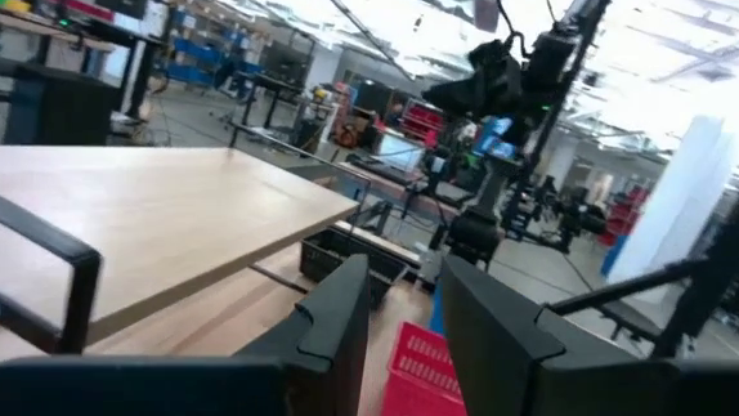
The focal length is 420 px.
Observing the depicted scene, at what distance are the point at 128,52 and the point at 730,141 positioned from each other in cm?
463.8

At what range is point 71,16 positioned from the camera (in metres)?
3.010

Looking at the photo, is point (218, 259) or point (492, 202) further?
point (492, 202)

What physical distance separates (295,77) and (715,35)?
3641 mm

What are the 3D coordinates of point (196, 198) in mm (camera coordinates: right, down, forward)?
(-141, -7, 341)

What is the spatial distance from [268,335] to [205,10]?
477.3 centimetres

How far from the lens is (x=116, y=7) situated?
3393 millimetres

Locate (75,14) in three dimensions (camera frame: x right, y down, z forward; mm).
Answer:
(-2152, -1414, 3022)

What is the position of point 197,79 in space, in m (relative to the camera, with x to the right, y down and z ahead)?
(-1.742, -1.306, 4.210)

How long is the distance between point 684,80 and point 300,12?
141.47 inches

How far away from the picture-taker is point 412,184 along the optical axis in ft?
6.549

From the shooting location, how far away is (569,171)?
377.3 centimetres

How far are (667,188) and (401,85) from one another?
2.445 metres

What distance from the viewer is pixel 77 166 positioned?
314 mm

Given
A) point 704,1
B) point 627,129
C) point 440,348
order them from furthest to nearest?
point 627,129
point 704,1
point 440,348

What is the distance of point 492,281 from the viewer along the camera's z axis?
0.285 ft

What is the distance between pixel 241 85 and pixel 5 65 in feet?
6.286

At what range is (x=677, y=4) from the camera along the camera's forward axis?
10.166ft

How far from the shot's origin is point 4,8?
251.0 cm

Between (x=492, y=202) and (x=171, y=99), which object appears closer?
(x=492, y=202)

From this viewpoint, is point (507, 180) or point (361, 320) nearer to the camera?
point (361, 320)

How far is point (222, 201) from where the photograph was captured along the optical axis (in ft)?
1.179

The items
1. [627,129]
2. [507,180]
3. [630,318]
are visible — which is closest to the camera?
[507,180]
